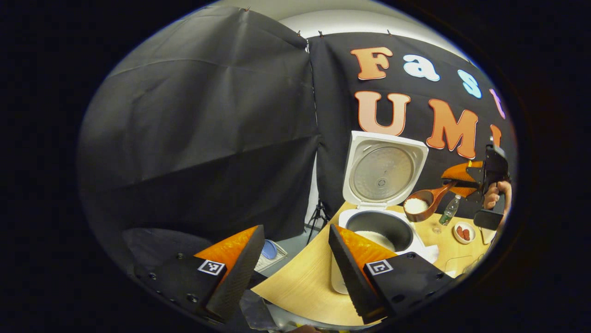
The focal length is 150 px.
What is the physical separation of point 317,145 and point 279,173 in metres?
0.444

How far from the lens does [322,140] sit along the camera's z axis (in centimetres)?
107.0

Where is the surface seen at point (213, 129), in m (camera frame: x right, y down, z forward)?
(-0.267, -0.144, 0.414)

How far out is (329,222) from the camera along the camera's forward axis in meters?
0.623

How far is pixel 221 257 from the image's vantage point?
78mm

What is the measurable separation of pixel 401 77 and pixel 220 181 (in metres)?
1.108

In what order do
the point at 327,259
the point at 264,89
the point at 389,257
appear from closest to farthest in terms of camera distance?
the point at 389,257, the point at 327,259, the point at 264,89

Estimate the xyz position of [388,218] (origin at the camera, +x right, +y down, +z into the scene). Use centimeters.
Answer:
(30.6, 18.3, 38.5)

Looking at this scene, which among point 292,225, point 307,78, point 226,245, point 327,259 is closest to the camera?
point 226,245

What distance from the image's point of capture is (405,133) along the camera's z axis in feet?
2.077

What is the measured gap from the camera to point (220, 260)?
7.4cm

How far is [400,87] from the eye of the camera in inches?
22.05

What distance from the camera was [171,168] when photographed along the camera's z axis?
1.064 feet

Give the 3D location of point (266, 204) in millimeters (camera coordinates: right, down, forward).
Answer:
(-156, 224, 786)

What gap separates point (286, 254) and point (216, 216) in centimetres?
109.7

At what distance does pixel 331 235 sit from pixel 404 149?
347mm

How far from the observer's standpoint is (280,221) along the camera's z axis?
1.075 meters

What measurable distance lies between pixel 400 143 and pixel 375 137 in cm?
7.7

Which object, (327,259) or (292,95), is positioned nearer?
(327,259)

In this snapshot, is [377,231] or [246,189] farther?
[246,189]

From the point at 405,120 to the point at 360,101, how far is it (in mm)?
316

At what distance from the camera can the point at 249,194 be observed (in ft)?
2.128

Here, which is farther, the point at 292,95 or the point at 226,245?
the point at 292,95
